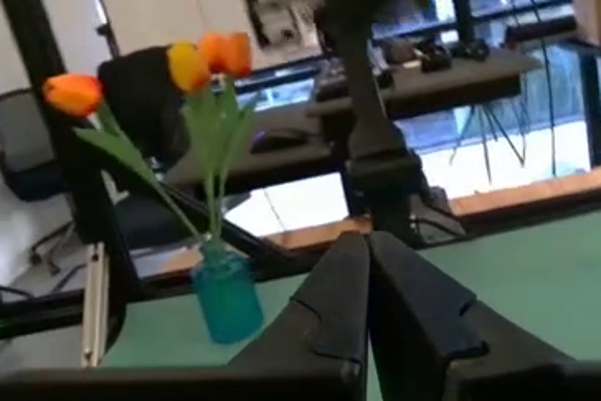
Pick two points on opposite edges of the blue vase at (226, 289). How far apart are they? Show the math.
True span: about 6.0 cm
Edge pixels: (199, 298), (253, 282)
Apparent span = sqrt((253 - 199)^2 + (298 - 282)^2) = 56 px
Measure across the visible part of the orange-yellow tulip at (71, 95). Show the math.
True span: about 4.5 cm
Edge pixels: (43, 95), (101, 95)
Apparent span = 101 - 43 = 58 px
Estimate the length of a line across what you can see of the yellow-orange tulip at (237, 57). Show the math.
True span: about 4.3 cm
Edge pixels: (237, 33), (237, 76)
Apparent span = 76 - 33 = 43 px
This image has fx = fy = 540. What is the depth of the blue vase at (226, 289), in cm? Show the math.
Distance from the camera = focal length * true span / apparent span = 540 * 6.0 / 56 = 57.9 cm
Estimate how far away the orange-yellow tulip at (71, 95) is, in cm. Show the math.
Distance from the camera = focal length * true span / apparent span = 540 * 4.5 / 58 = 41.9 cm
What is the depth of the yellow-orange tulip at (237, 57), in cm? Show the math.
Distance from the camera = focal length * true span / apparent span = 540 * 4.3 / 43 = 54.0 cm
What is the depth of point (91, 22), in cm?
311.5
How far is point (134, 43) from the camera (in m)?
3.06
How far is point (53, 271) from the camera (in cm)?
318.4
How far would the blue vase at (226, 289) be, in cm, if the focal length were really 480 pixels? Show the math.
Distance from the camera = focal length * true span / apparent span = 480 * 6.0 / 56 = 51.4 cm
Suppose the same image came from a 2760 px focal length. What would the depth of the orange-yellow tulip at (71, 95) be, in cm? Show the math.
Distance from the camera = focal length * true span / apparent span = 2760 * 4.5 / 58 = 214.1 cm
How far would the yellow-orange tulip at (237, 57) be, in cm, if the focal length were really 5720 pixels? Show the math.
Distance from the camera = focal length * true span / apparent span = 5720 * 4.3 / 43 = 572.0 cm
